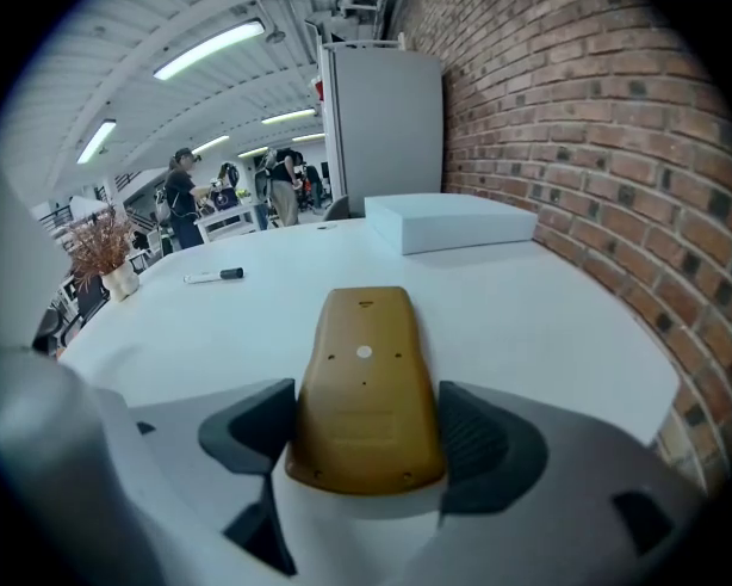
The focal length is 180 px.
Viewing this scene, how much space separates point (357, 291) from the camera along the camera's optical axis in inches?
5.37

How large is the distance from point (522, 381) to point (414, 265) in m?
0.184

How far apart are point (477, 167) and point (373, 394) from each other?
912 mm

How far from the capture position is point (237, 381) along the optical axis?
0.384ft

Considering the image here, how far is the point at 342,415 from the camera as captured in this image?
0.074 metres

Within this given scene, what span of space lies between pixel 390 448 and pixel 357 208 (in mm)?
935

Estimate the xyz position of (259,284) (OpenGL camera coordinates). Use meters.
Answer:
(-0.151, 0.012, -0.234)

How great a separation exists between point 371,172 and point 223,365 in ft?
2.986

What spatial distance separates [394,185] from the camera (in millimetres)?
805

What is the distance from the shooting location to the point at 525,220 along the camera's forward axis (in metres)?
0.281

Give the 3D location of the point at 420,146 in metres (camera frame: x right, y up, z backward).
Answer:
(0.258, 0.700, -0.700)

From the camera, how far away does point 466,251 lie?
10.84 inches

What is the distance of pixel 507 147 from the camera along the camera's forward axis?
1.374ft

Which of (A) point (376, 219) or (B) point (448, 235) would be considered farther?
(A) point (376, 219)

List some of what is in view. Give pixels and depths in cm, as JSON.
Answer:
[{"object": "marker", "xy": [212, 275], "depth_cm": 25.5}]

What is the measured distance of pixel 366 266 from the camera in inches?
9.90

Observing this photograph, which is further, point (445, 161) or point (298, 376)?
point (445, 161)

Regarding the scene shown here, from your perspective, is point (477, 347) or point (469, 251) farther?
point (469, 251)
